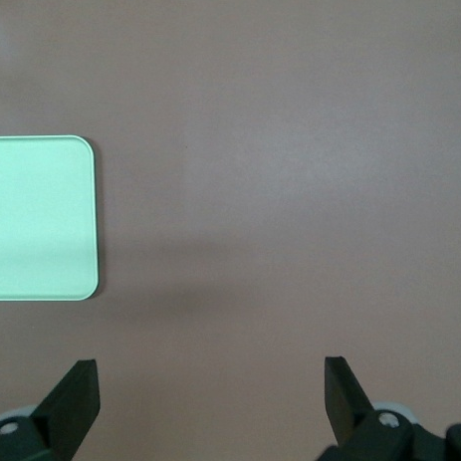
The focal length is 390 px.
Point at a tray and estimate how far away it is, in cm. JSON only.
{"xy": [6, 204], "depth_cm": 62.0}
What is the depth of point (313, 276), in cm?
62.1
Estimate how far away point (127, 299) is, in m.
0.631
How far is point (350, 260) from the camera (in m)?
0.618
